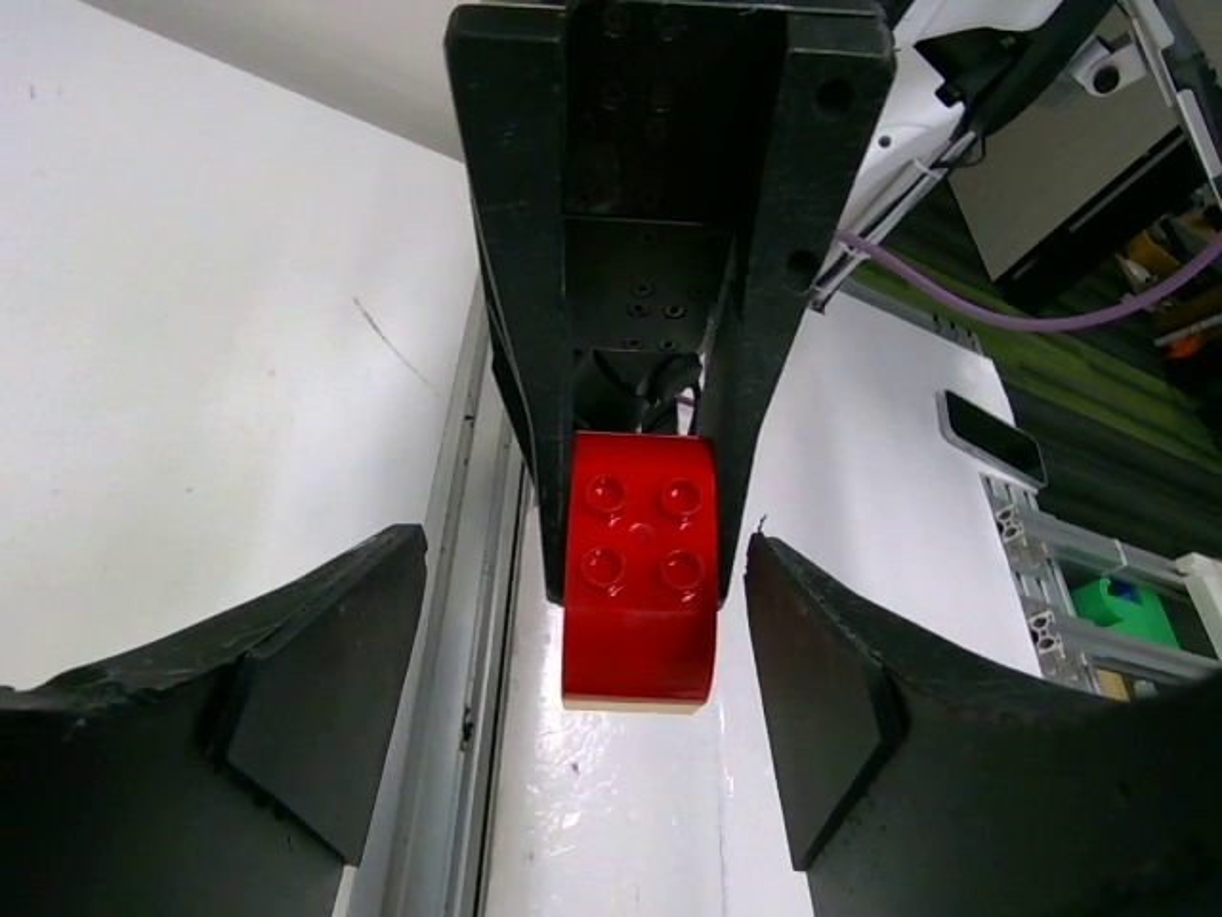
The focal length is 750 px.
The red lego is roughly 0.031 metres across.
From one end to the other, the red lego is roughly 0.058 metres.
